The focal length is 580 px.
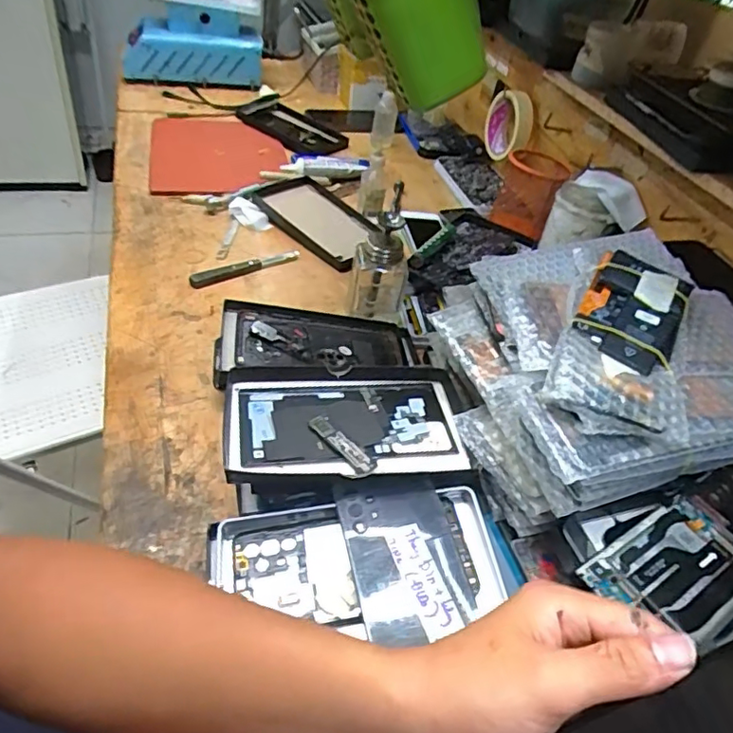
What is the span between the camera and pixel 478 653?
259 millimetres

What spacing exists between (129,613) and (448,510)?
21.8 centimetres

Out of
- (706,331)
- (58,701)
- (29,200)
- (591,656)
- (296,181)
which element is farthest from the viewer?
(29,200)

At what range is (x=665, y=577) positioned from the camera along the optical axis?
334 mm

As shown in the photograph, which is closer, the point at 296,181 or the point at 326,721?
the point at 326,721

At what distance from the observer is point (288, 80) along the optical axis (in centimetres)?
107.6

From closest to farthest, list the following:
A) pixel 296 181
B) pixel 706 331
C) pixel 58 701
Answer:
pixel 58 701 → pixel 706 331 → pixel 296 181

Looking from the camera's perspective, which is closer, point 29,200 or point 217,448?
point 217,448

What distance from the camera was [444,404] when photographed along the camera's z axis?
0.475 metres

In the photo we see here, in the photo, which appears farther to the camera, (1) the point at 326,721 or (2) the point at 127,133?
(2) the point at 127,133

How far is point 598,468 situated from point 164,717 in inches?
10.63

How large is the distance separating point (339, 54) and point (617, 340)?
846 mm

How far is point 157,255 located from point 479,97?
0.599m

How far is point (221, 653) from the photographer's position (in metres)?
0.278

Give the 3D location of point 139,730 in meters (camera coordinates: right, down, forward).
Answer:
(-0.115, 0.185, 0.290)

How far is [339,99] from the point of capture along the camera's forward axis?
1031 millimetres

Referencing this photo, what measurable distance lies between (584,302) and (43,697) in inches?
15.49

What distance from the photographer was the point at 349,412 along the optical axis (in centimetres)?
44.7

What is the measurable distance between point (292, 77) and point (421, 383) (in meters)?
0.831

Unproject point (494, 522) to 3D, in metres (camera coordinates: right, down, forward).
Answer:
(0.096, 0.118, 0.436)

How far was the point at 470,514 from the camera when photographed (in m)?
0.420

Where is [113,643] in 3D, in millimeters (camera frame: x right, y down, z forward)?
(-127, 139, 286)

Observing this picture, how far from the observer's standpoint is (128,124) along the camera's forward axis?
2.706 ft
